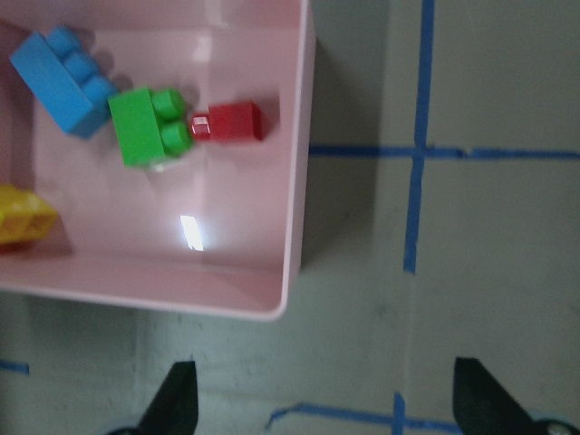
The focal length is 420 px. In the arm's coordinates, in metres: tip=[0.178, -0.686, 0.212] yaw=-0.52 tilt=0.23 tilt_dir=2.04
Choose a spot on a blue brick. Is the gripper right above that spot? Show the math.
Blue brick: at (61, 74)
Where the gripper would land: (353, 285)
Error right in the image ≈ -0.249 m
Error up in the image ≈ 0.194 m
Image right, in the arm's axes = (cos(yaw), sin(yaw)) = (cos(-0.52), sin(-0.52)) = (0.868, -0.497)
Image up, in the arm's axes = (-sin(yaw), cos(yaw)) = (0.497, 0.868)
Move = error right · image right + error up · image up = -0.249 · (0.868, -0.497) + 0.194 · (0.497, 0.868) = (-0.120, 0.292) m
Goal = tip + move = (0.178, -0.686) + (-0.120, 0.292) = (0.058, -0.394) m
Length of the move = √((-0.120)² + 0.292²) = 0.316 m
Lined up (within 0.02 m)? 0.316 ≥ 0.02, so no
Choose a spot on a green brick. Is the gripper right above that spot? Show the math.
Green brick: at (151, 130)
Where the gripper would land: (353, 285)
Error right in the image ≈ -0.163 m
Error up in the image ≈ 0.138 m
Image right, in the arm's axes = (cos(yaw), sin(yaw)) = (cos(-0.52), sin(-0.52)) = (0.868, -0.497)
Image up, in the arm's axes = (-sin(yaw), cos(yaw)) = (0.497, 0.868)
Move = error right · image right + error up · image up = -0.163 · (0.868, -0.497) + 0.138 · (0.497, 0.868) = (-0.073, 0.201) m
Goal = tip + move = (0.178, -0.686) + (-0.073, 0.201) = (0.105, -0.485) m
Length of the move = √((-0.073)² + 0.201²) = 0.214 m
Lined up (within 0.02 m)? 0.214 ≥ 0.02, so no
